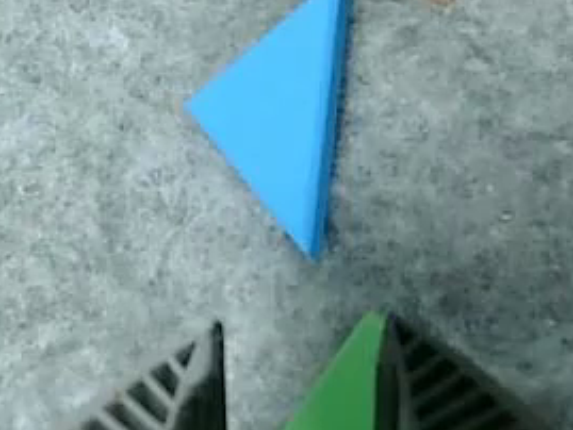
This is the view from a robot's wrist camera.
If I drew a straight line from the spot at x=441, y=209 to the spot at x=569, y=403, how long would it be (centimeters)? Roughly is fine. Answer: 3 centimetres.
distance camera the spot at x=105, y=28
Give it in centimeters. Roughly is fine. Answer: 16 centimetres.
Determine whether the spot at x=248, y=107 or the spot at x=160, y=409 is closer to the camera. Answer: The spot at x=160, y=409.
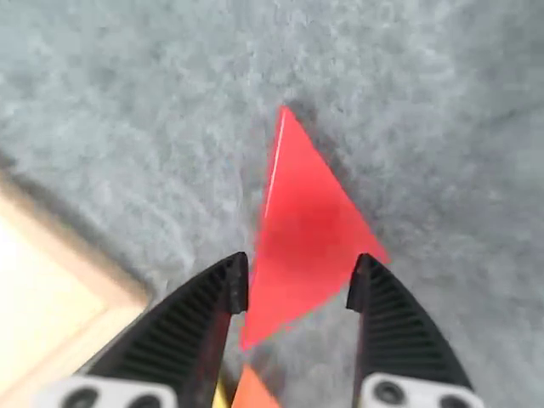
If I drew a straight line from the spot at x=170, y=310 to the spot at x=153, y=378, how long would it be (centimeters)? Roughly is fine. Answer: 2 centimetres.
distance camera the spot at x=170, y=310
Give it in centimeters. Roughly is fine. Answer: 9 centimetres.
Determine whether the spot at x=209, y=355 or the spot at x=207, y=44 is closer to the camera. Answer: The spot at x=209, y=355.
